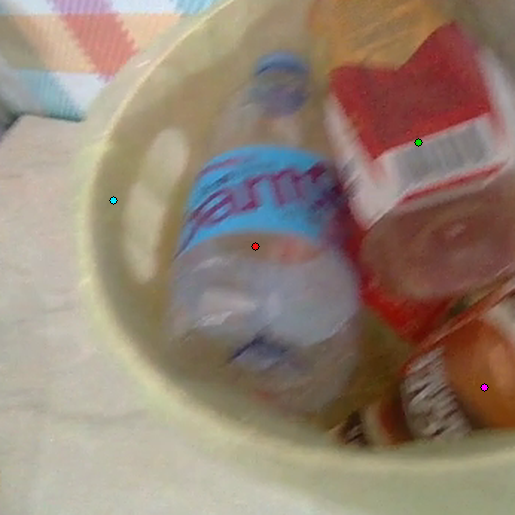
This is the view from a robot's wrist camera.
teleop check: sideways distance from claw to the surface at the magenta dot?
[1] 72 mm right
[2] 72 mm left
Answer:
1
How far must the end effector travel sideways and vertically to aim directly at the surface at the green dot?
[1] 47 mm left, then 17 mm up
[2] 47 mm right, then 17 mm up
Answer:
2
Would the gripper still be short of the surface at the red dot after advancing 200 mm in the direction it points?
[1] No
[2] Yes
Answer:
1
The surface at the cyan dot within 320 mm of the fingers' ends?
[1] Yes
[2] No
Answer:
1
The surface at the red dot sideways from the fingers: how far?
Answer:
4 mm left.
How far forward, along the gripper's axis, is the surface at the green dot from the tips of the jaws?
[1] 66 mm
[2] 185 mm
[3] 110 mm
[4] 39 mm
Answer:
3
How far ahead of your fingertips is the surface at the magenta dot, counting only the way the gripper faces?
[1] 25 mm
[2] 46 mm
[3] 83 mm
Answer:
3
